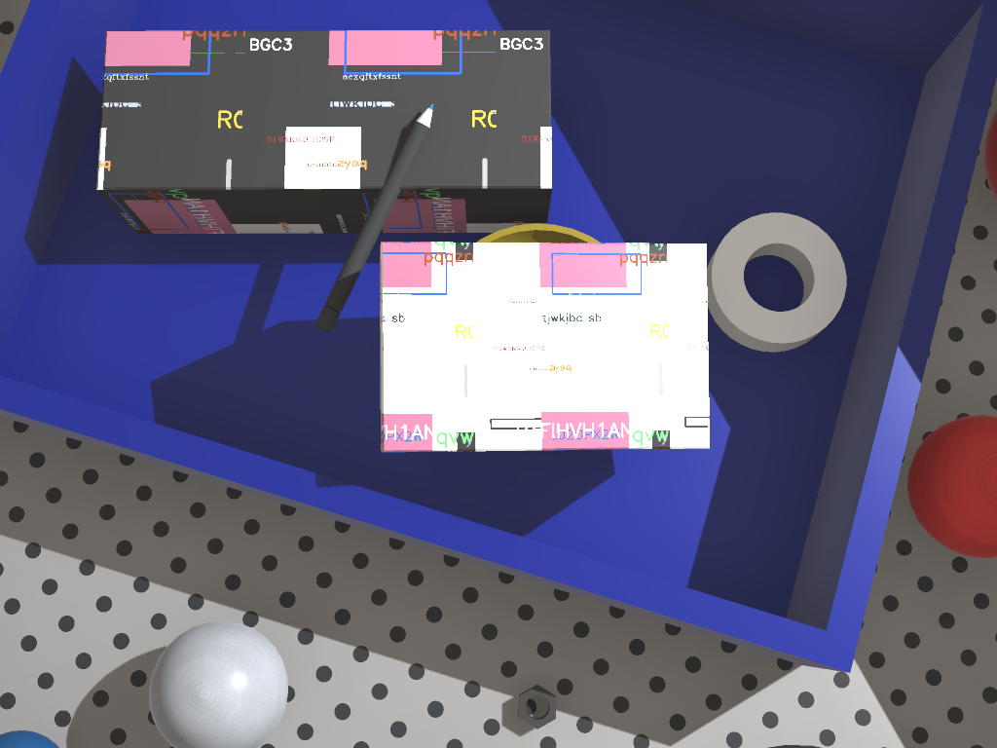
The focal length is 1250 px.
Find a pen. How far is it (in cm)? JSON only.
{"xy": [375, 222], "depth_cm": 52.3}
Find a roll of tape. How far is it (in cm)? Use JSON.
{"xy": [788, 245], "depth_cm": 56.7}
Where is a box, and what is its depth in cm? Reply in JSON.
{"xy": [324, 130], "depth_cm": 52.8}
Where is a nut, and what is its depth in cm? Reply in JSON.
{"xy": [547, 716], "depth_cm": 53.9}
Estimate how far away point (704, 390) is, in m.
0.479
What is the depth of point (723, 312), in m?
0.560
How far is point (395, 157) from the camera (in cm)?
52.6
